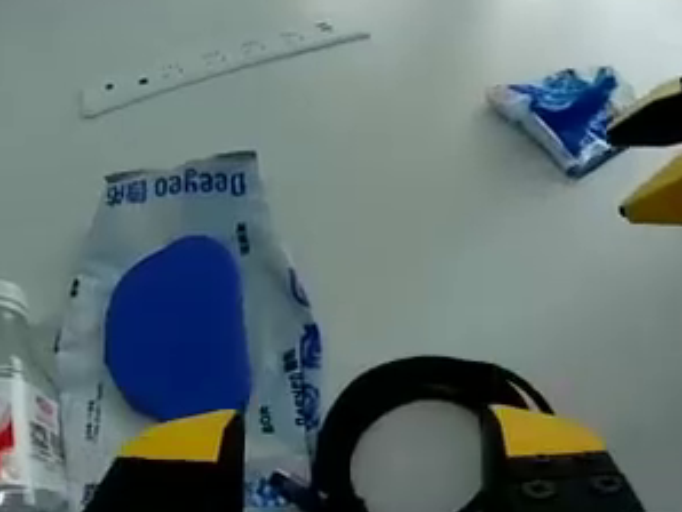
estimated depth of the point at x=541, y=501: 7.5 cm
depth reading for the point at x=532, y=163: 33.7 cm
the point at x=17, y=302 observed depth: 20.5 cm
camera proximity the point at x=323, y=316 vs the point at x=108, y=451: the point at x=108, y=451
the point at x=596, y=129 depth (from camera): 35.3 cm
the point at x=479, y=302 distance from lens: 25.9 cm
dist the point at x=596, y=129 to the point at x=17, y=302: 42.7 cm
